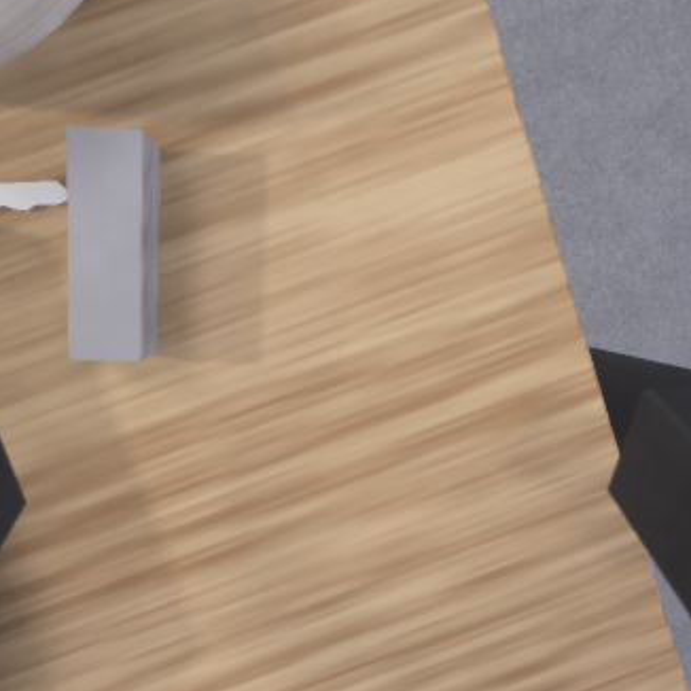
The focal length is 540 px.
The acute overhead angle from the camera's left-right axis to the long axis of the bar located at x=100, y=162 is 87°.
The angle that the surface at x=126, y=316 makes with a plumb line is 90°.
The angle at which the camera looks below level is 79°.
